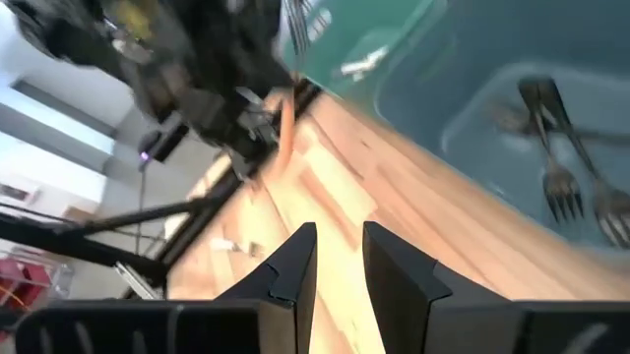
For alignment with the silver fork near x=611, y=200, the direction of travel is right.
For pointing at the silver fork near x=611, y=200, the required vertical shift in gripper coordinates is down.
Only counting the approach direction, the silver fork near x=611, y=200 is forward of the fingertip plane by 13.8 cm.
